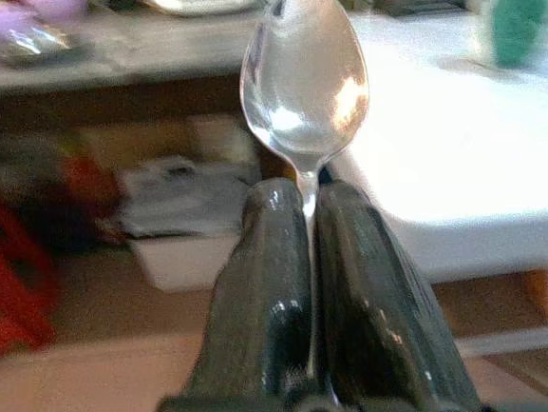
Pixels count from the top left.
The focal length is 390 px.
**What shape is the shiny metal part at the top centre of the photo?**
It is a rounded oval that tapers to a point at its tip.

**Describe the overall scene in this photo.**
A dark, glossy two-fingered gripper holds a shiny metal spoon upright in the centre of the view. To the right is a white surface with a rounded corner, with a white and green object near its far edge. The background is blurry, with a white box-like object and something red on the lower left.

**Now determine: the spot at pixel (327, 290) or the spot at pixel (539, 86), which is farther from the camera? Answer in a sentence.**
In terms of distance to the camera, between the spot at pixel (327, 290) and the spot at pixel (539, 86) the larger belongs to the spot at pixel (539, 86).

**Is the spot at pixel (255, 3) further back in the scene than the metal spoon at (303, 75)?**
yes

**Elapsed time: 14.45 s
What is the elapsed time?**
The elapsed time is 14.45 s.

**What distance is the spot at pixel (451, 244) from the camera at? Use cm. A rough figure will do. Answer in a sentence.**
The spot at pixel (451, 244) lies at roughly 22 cm from the camera.

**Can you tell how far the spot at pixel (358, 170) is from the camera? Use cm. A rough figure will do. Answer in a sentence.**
The camera depth at the spot at pixel (358, 170) is 27 cm.

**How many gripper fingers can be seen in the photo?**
Two fingers

